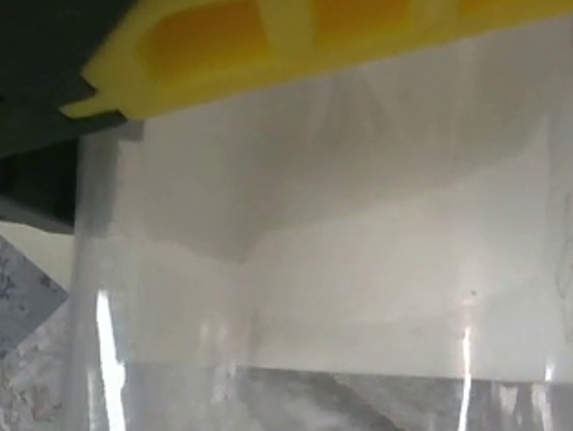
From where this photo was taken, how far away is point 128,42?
Maybe 0.051m.

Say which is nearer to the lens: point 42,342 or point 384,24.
Point 384,24, by the look of it.

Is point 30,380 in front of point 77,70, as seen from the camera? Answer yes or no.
No.

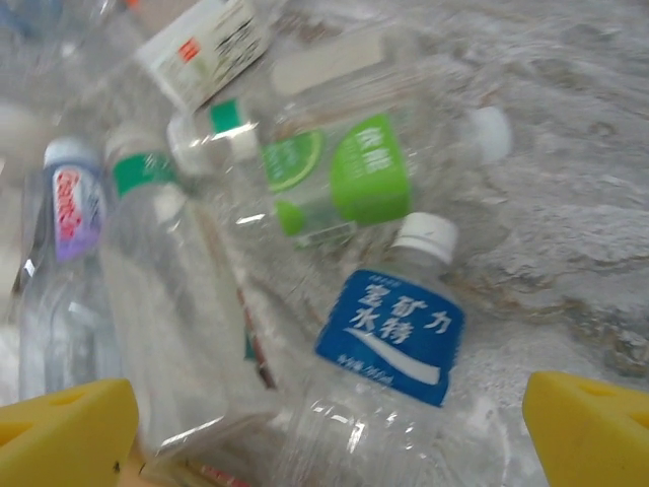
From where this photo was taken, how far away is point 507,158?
Maybe 0.257m.

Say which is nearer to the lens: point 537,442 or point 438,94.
Point 537,442, by the look of it.

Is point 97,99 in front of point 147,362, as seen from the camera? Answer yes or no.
No.

